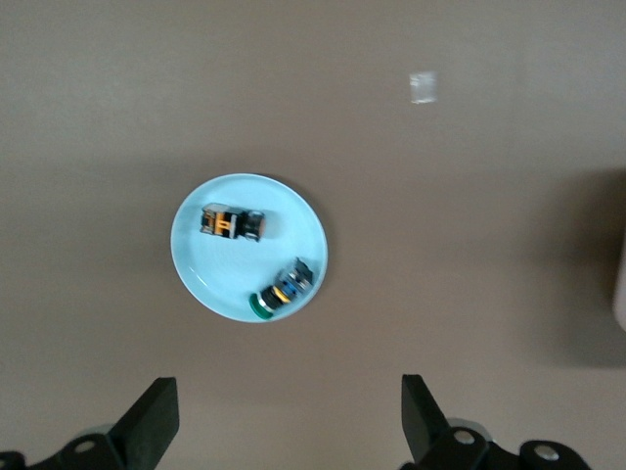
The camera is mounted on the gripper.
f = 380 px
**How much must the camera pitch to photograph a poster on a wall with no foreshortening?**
Approximately 72 deg

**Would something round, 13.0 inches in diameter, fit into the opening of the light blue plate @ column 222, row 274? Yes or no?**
No

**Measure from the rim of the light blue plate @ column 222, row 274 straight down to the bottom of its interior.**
Approximately 0.6 inches

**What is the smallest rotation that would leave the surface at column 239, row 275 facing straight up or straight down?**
Approximately 1 deg

